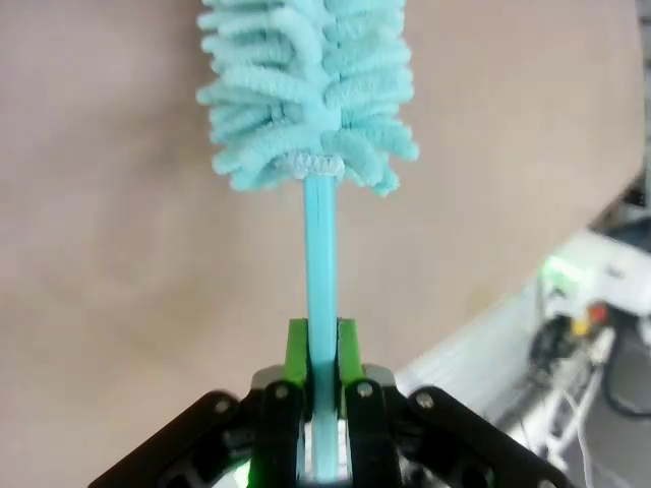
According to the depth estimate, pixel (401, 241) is 28.6 centimeters from the camera.
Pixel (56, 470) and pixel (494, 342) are 73.3 centimeters apart.
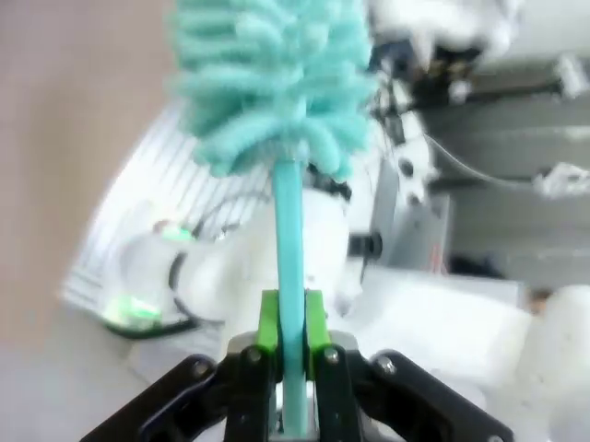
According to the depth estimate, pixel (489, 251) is 231.1 centimeters from the camera.
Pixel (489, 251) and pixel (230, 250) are 248.8 centimeters apart.
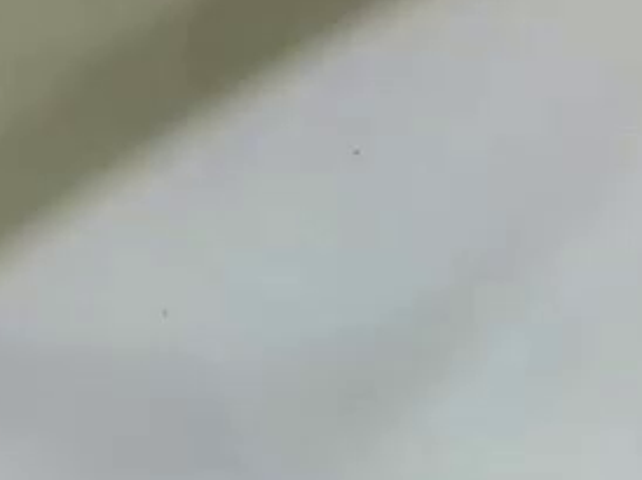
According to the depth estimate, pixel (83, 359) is 23.3 centimeters from the camera.
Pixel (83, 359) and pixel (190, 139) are 7.2 centimeters apart.
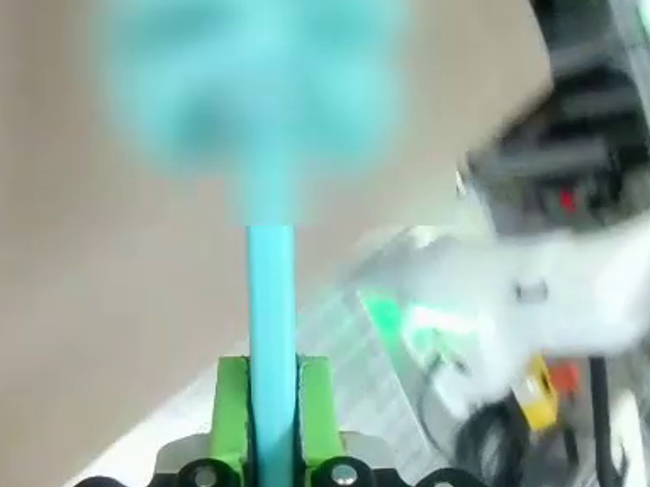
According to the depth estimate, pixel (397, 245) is 68.1 centimeters from the camera.
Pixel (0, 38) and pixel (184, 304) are 18.7 centimeters apart.
